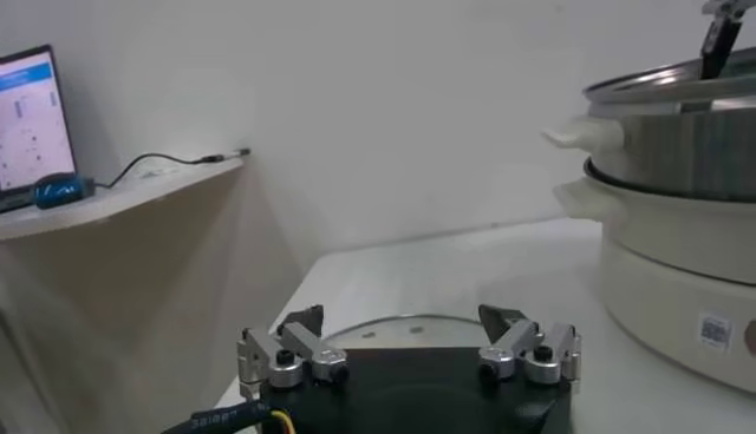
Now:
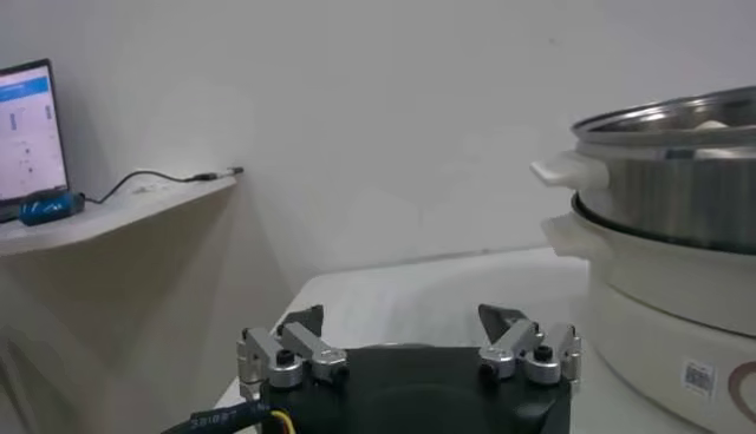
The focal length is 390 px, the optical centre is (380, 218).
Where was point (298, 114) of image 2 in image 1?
[302, 93]
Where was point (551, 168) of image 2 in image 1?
[563, 130]
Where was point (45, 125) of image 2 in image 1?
[50, 112]
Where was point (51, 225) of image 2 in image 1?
[63, 208]
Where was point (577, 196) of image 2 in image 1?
[589, 161]
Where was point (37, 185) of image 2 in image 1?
[45, 172]
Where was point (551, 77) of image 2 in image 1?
[558, 45]
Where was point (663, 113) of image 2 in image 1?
[677, 76]
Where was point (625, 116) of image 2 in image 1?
[638, 79]
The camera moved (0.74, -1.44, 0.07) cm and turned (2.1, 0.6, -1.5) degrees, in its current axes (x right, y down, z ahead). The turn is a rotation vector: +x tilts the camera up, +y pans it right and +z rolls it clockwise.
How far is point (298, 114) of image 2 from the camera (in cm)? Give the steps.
Same point in image 1: (302, 93)
Lens distortion: small
Without the rotation = (302, 93) rotated by (-2.1, -0.6, 1.5) degrees = (302, 106)
Parallax in y = 106 - 114 = -8 px, too small to triangulate
Estimated depth: about 69.0 cm
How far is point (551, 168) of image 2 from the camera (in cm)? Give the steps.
Same point in image 1: (563, 130)
Lens distortion: small
Without the rotation = (563, 130) rotated by (-2.1, -0.6, 1.5) degrees = (559, 150)
Parallax in y = 150 - 168 = -18 px
Pixels from centre = 150 - 218 = -68 px
Depth = (focal length * move down - pixels from centre * move ahead) / parallax = (390 * (-1.44) - (-68) * 0.07) / (-18) = (-561.6 - (-4.76)) / (-18) = -556.84 / (-18) = 30.9 cm
